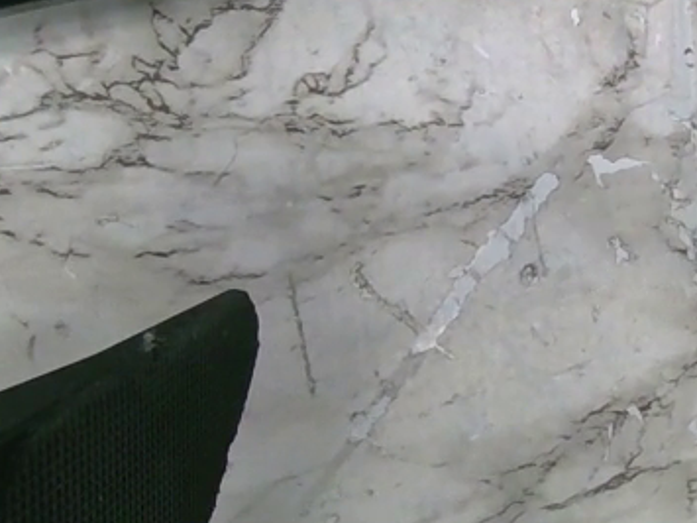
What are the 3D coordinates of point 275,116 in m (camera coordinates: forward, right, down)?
(0.220, -0.017, -0.036)

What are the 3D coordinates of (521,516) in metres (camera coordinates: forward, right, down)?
(0.249, 0.051, 0.074)

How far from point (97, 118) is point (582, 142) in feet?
0.414

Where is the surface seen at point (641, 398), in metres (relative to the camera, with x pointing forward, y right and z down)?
(0.253, 0.090, 0.043)

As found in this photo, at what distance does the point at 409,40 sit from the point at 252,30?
4.0 centimetres

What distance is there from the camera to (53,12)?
0.207 meters

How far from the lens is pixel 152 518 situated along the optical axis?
119 mm

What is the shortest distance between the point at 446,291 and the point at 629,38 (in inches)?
3.61

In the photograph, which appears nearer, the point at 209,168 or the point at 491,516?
the point at 209,168

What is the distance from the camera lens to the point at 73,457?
0.100 meters

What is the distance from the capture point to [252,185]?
22.1 cm

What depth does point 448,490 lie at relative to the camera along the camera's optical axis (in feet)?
0.799

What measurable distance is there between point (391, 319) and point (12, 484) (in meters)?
0.150

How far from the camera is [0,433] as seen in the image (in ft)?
0.307

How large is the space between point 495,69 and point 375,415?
9.9 cm

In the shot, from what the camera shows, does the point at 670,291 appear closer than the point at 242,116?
No

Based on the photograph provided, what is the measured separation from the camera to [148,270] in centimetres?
21.9

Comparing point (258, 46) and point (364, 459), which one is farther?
point (364, 459)

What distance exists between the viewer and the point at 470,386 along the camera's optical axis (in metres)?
0.240

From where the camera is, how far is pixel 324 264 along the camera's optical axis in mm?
227
